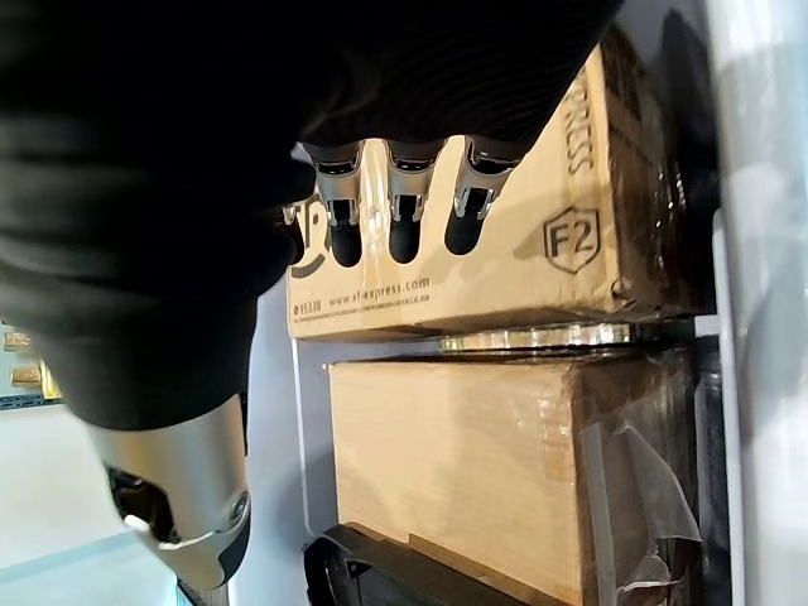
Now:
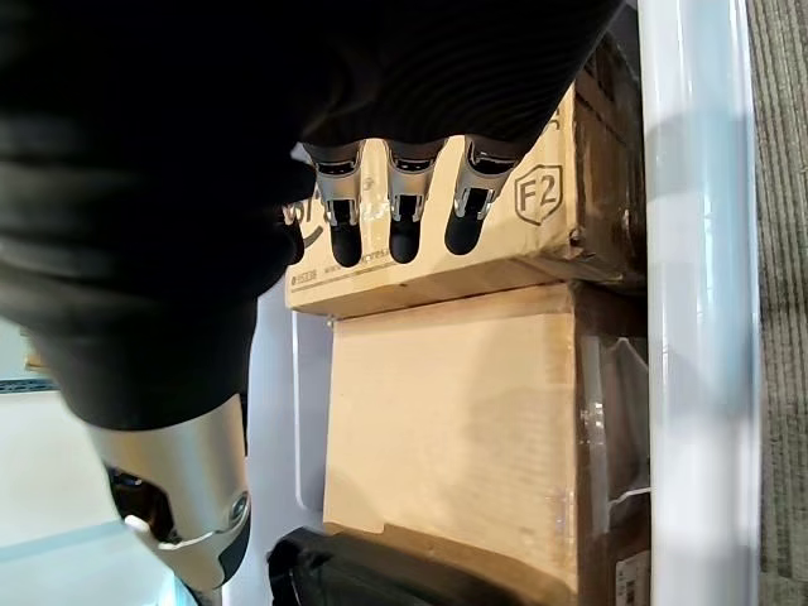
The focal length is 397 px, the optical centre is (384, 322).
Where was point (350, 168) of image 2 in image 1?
on the gripper
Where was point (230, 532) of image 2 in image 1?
on the gripper
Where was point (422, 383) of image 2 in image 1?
[449, 390]
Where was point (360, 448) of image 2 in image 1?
[380, 464]
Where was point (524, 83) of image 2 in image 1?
on the gripper
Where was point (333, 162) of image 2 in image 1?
on the gripper
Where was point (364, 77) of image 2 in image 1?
on the gripper
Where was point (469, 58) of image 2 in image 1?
on the gripper
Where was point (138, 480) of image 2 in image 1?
on the gripper
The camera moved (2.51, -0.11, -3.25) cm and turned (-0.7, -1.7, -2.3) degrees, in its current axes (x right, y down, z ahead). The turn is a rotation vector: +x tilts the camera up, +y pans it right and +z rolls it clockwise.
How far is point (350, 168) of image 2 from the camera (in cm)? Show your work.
In image 1: it moves with the camera, so can't triangulate
Depth ≈ 13.4 cm
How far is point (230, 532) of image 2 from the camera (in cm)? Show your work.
In image 1: it moves with the camera, so can't triangulate
Depth ≈ 8.4 cm
